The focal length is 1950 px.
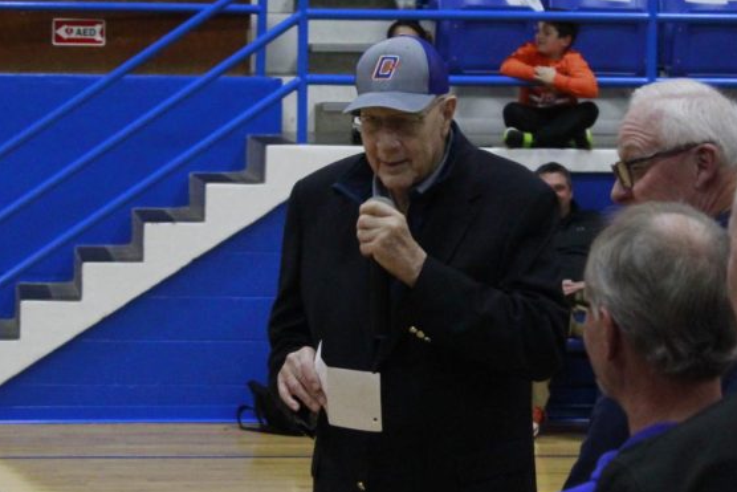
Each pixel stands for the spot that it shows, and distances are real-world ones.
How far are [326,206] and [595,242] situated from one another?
1433mm

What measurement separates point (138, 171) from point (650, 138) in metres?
7.13

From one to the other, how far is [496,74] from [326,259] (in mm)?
6381

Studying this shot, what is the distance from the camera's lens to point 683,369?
86.3 inches

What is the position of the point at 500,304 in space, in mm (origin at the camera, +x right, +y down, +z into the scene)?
(233, 103, 3431)

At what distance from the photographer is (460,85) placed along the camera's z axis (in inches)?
409

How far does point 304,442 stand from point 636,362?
6964 mm

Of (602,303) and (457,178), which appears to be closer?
(602,303)

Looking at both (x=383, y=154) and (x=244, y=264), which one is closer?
(x=383, y=154)

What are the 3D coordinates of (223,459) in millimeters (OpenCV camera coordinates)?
(-633, 931, 8582)

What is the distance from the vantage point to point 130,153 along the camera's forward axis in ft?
32.8

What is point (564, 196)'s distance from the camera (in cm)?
928

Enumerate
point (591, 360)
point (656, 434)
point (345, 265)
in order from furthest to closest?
point (345, 265)
point (591, 360)
point (656, 434)

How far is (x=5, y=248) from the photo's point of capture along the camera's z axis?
32.7 ft

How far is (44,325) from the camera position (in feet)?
31.1

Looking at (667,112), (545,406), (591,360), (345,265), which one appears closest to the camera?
(591,360)

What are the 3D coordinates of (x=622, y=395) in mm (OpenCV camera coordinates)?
(290, 171, 2226)

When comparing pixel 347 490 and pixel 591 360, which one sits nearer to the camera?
pixel 591 360

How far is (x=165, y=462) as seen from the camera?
8473 mm

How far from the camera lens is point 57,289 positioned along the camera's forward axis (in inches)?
380

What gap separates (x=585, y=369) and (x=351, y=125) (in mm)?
2037

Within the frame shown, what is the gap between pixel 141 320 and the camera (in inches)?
378

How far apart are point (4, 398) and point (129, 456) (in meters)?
1.22
